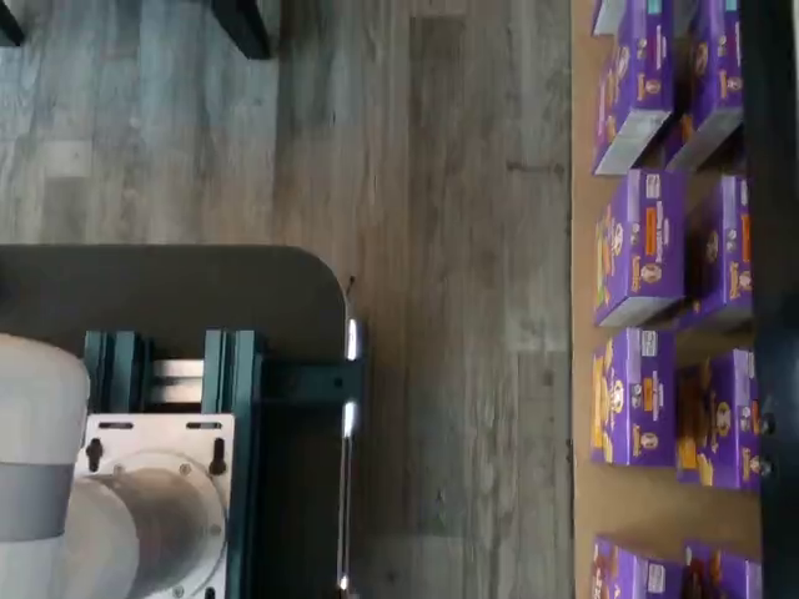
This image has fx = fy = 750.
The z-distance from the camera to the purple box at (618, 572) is 79.4 cm.
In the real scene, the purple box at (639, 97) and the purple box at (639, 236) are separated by 15.4 cm, point to point.
